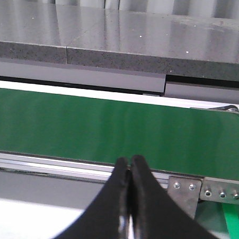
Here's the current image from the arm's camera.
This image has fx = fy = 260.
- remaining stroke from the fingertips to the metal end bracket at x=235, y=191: 121 millimeters.
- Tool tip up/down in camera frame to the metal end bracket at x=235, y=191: Down.
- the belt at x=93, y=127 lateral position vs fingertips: Left 50 millimeters.
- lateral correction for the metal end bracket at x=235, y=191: Right.
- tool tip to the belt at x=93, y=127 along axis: 207 millimeters.
